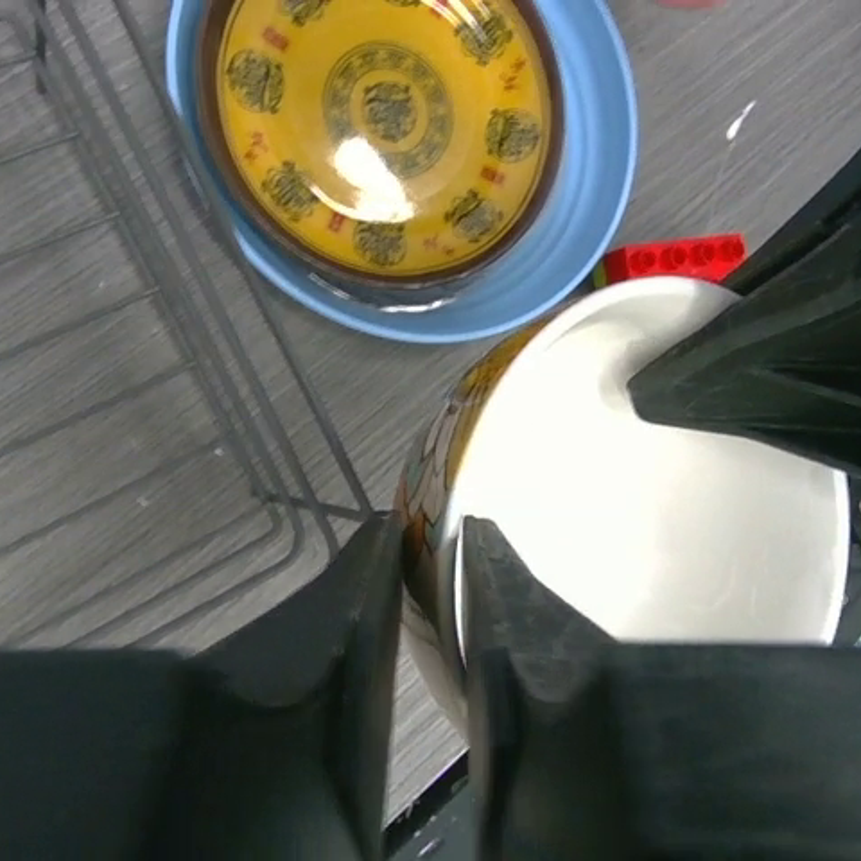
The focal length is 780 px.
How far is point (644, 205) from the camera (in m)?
0.380
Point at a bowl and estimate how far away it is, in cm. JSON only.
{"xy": [678, 528], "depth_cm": 20.6}
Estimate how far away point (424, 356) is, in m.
0.341
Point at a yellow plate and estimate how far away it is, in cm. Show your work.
Position in the image: (379, 103)
Edge pixels: (208, 143), (556, 143)
Apparent size = 556 − 208 = 348 px
Real size ≈ 14.4 cm
Depth = focal length × real size / apparent size = 780 × 14.4 / 348 = 32.3 cm
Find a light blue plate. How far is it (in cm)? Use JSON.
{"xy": [542, 268], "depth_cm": 33.5}
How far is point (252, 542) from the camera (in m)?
0.316
